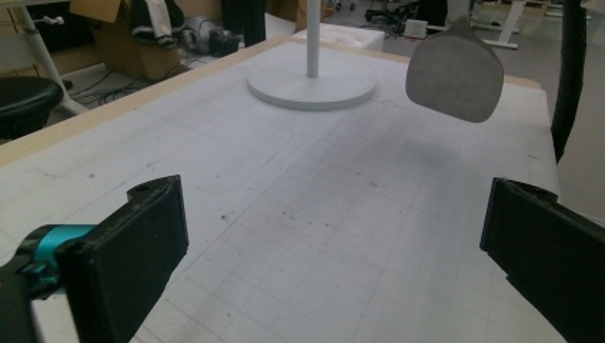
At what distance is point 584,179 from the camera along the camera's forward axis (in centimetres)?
133.7

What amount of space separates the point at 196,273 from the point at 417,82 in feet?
0.875

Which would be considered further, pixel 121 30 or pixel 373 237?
pixel 121 30

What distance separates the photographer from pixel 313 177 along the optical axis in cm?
31.4

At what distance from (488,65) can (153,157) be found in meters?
0.340

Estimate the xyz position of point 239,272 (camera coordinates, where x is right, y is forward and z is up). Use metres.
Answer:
(-0.047, 0.226, -0.073)

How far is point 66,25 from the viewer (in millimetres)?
2125

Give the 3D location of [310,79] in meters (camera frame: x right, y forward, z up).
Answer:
(0.012, 0.490, 0.146)

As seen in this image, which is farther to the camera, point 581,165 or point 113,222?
point 581,165

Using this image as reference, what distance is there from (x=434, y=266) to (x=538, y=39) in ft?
12.764

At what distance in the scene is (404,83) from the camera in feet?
1.693

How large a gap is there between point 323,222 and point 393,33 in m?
3.364

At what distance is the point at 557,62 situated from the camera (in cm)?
252.7

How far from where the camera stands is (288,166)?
0.328m

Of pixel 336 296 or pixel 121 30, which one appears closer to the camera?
pixel 336 296

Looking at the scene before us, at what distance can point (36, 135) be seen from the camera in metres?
0.375

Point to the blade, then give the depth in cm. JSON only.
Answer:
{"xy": [454, 72], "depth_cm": 28.3}

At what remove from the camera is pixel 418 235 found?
0.256m
